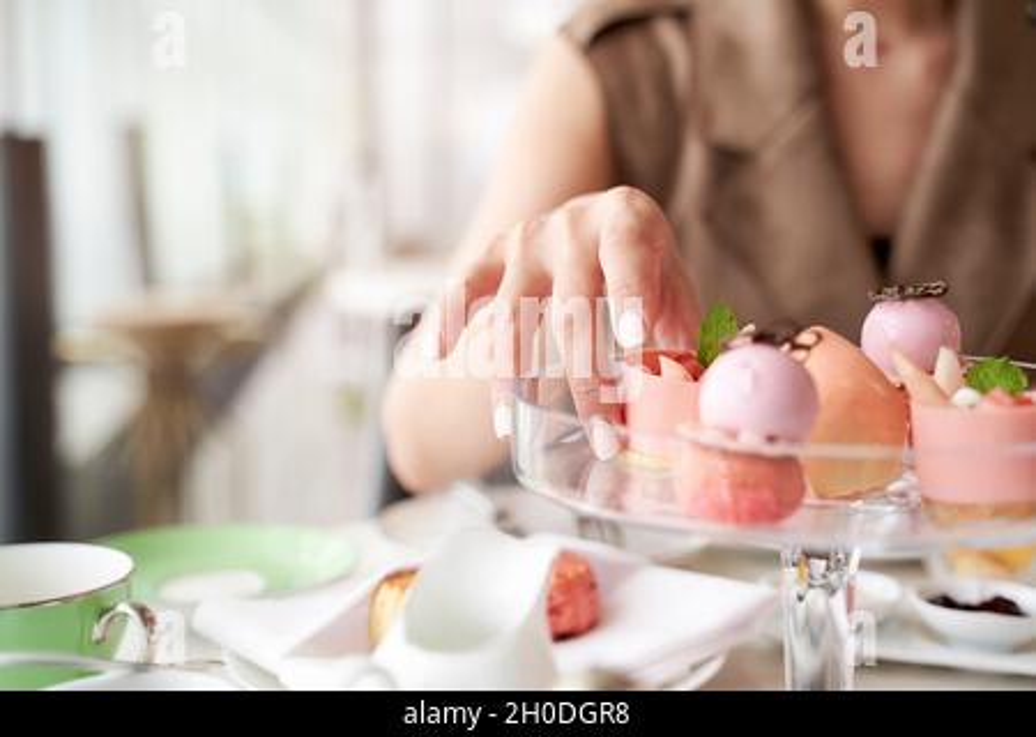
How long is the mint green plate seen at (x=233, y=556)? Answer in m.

Probably 0.134 m.

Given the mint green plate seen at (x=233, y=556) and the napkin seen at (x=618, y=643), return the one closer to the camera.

The napkin sits closer.

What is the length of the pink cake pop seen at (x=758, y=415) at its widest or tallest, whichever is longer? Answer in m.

I'd say 0.068 m.

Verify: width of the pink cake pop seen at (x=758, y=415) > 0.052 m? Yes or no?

no

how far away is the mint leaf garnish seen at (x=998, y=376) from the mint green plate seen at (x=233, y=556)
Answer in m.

Looks like 0.440 m.

